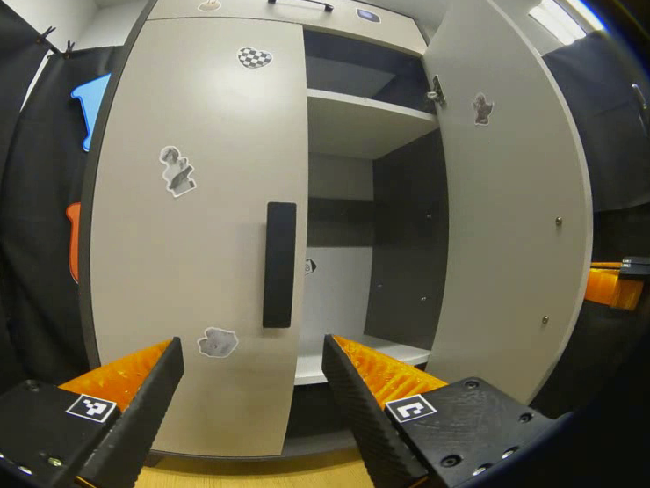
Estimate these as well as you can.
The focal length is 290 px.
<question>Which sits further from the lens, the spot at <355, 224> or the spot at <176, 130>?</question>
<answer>It's the spot at <355, 224>.</answer>
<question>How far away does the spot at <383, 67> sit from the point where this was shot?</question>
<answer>Estimated at 42.7 centimeters.</answer>
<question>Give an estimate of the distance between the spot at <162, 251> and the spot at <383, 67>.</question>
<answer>Looks like 51.2 centimeters.</answer>
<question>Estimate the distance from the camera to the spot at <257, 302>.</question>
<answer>Its depth is about 28.9 centimeters.</answer>
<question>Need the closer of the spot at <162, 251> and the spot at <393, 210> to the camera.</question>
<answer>The spot at <162, 251> is closest.</answer>
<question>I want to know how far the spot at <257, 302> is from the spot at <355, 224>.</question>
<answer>Estimated: 40.8 centimeters.</answer>
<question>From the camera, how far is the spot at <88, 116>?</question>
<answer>Approximately 49.6 centimeters.</answer>
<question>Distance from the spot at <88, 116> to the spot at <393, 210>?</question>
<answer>Somewhere around 86.0 centimeters.</answer>
